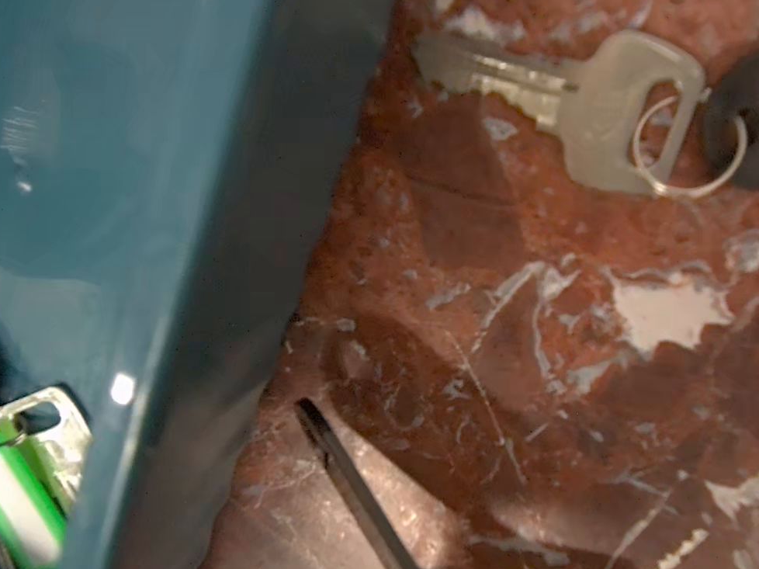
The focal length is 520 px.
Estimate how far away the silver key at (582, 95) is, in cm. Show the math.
Physical span ≈ 5.1 cm
Edges: (428, 34), (684, 137)
Span in the image = √((684 − 428)² + (137 − 34)²) = 276 px
Depth = focal length × physical span ÷ span in the image = 520 × 5.1 ÷ 276 = 9.6 cm
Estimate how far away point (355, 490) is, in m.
0.12
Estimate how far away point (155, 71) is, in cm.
10.8
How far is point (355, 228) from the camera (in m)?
0.11
